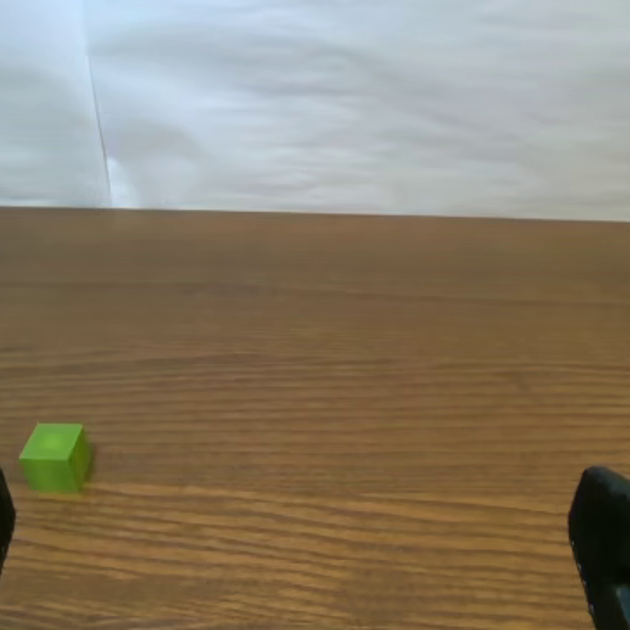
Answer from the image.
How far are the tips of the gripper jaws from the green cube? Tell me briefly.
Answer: Close to 23.3 cm.
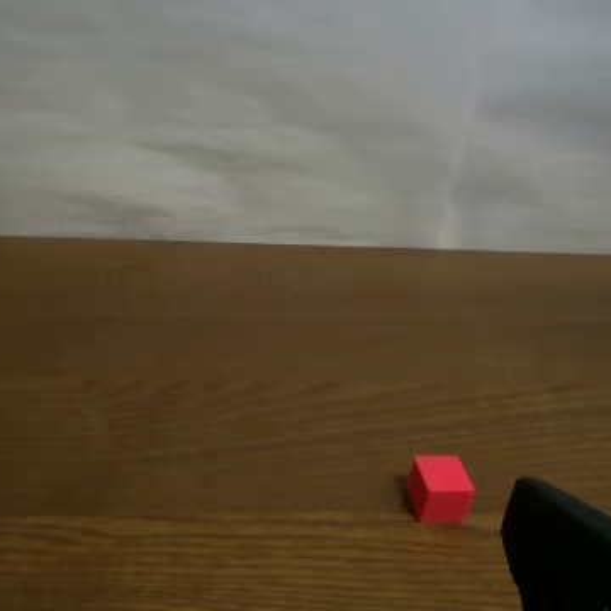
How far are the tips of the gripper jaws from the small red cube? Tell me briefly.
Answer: Close to 24.0 cm.
